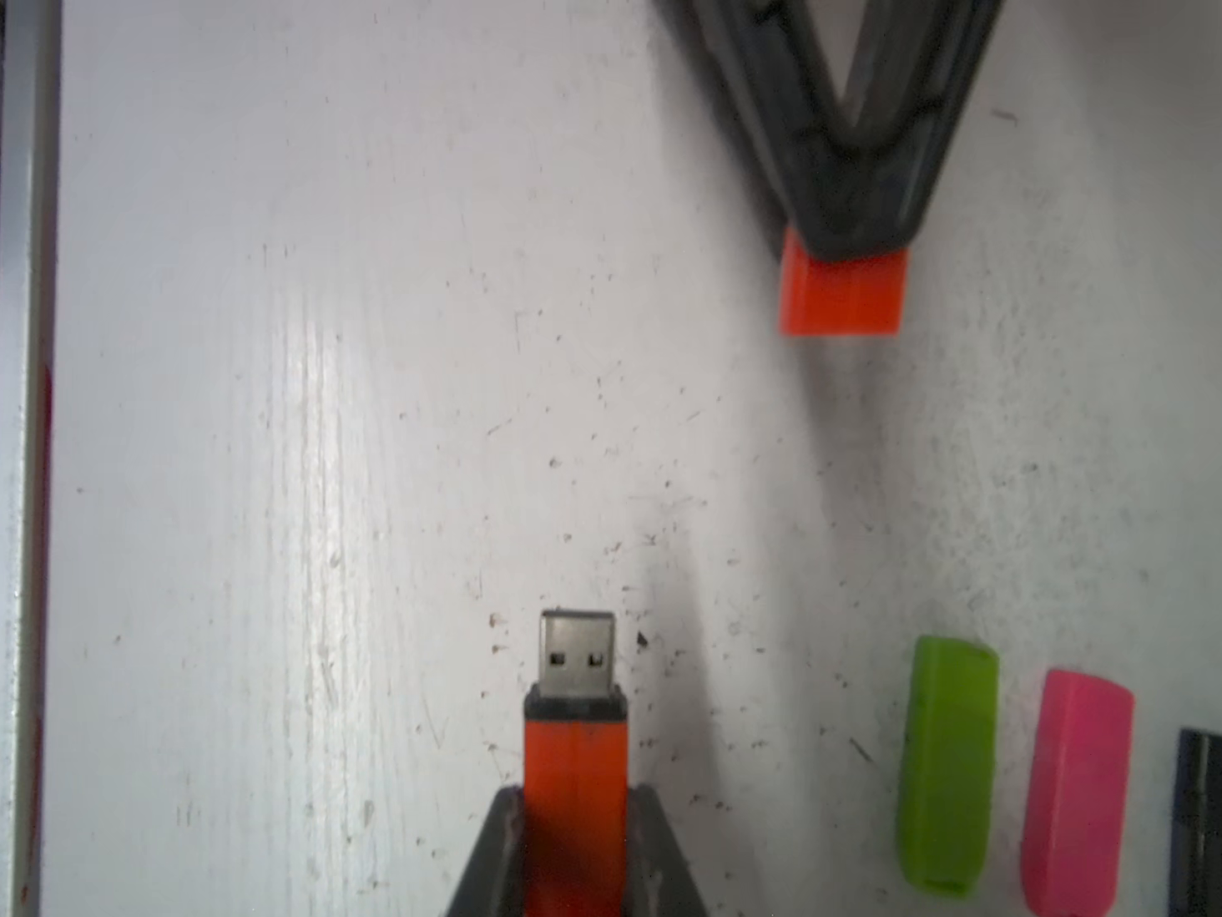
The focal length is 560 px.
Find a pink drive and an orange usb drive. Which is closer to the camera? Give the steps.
Pink drive: pixel (1088, 707), depth ≈ 14.7 cm
Orange usb drive: pixel (576, 711), depth ≈ 9.2 cm
Compare the depths: 9.2 < 14.7
Closer to the camera: orange usb drive
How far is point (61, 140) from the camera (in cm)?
16.2
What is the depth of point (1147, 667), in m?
0.157
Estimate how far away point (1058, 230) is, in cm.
17.4
